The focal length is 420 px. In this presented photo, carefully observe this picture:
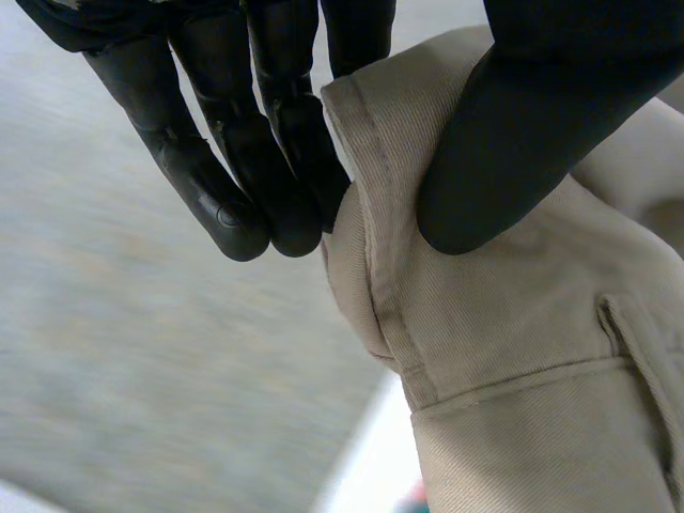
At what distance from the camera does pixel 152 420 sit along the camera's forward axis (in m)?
0.564

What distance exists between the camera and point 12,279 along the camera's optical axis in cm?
53.4

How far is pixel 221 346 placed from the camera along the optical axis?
23.06 inches

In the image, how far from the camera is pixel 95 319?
55.5 cm

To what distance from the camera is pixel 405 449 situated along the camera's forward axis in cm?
53.9

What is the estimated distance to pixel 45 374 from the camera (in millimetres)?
540

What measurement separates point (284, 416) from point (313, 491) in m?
0.116

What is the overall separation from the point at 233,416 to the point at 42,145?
44.3cm

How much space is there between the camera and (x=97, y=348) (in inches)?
21.81

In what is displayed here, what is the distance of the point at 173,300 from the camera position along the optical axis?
57.6 cm

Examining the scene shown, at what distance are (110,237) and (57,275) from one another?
3.20 inches

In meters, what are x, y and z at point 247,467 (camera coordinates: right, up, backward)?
(-0.134, -0.292, -0.586)

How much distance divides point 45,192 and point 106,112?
0.133 m

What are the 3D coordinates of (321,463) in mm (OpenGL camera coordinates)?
(-31, -292, -600)

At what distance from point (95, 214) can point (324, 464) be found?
470 millimetres

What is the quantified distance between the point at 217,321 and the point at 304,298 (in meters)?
0.125

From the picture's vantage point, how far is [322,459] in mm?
601

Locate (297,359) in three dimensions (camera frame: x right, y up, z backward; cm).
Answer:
(-6.5, -14.3, -60.2)
